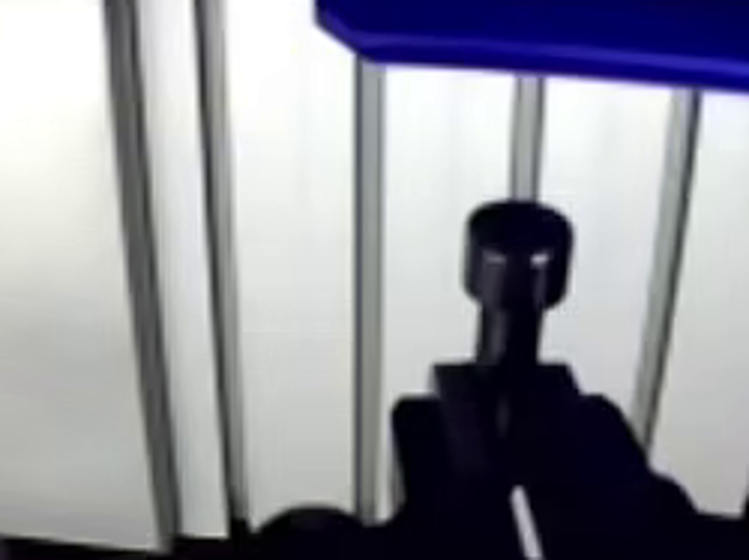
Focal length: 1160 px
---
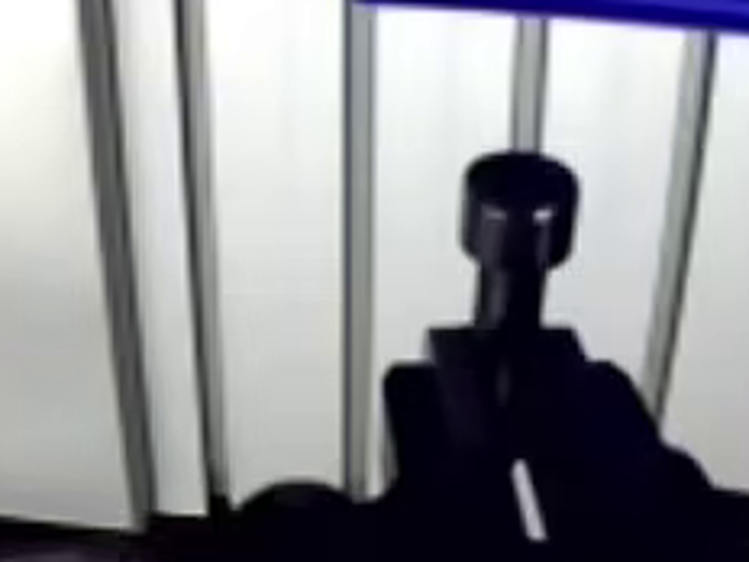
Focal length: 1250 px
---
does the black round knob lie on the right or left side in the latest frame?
Right.
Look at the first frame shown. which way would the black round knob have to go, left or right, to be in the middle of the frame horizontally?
Left.
